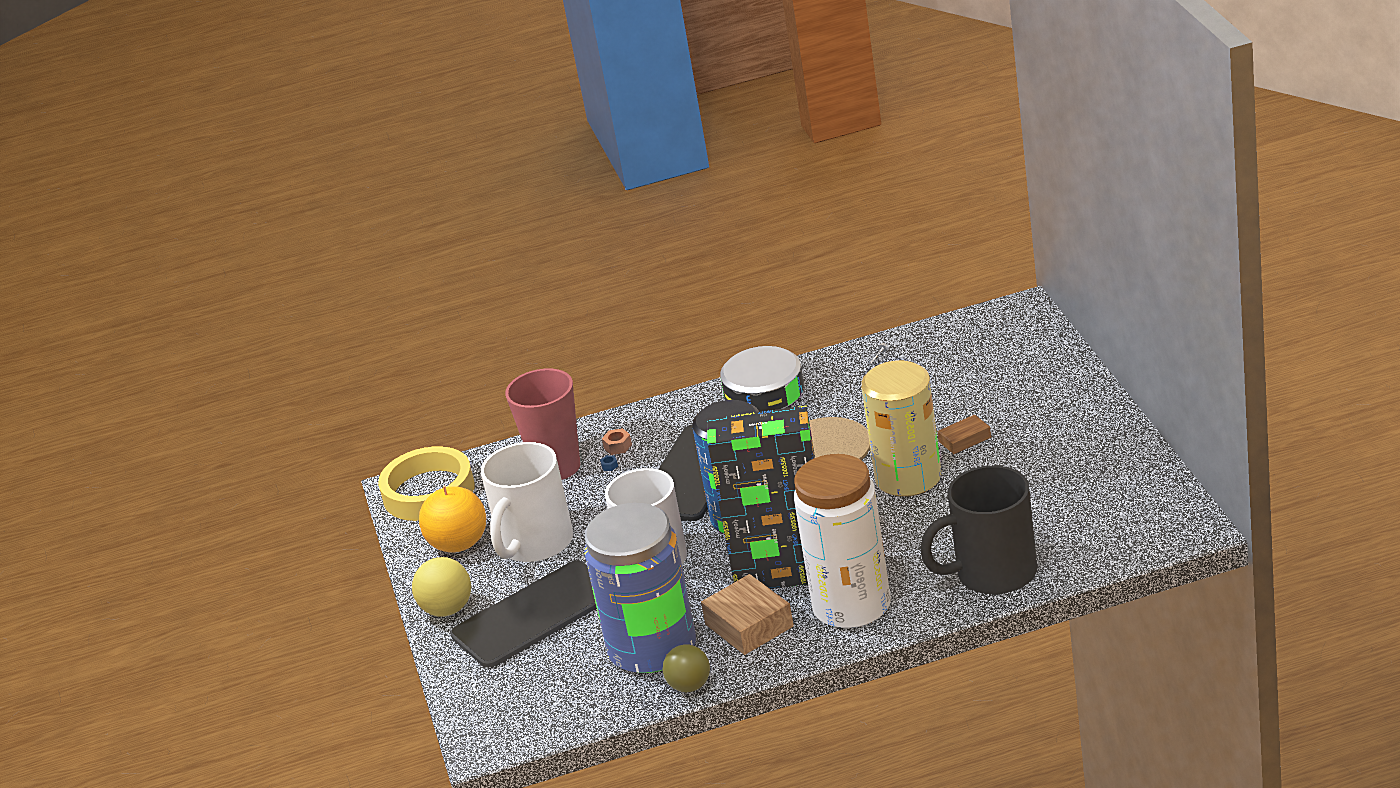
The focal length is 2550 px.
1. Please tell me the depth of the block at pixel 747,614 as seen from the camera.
7.7 ft or so.
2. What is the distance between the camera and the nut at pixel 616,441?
8.6 ft, roughly.
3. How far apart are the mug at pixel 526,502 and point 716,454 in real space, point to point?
0.8 ft
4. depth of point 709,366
Maybe 14.0 ft.
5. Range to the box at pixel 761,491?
Estimated at 7.7 ft.
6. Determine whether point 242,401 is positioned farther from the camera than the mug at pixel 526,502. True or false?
True.
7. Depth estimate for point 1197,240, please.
Somewhere near 7.4 ft.
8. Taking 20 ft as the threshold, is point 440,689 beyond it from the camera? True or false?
False.
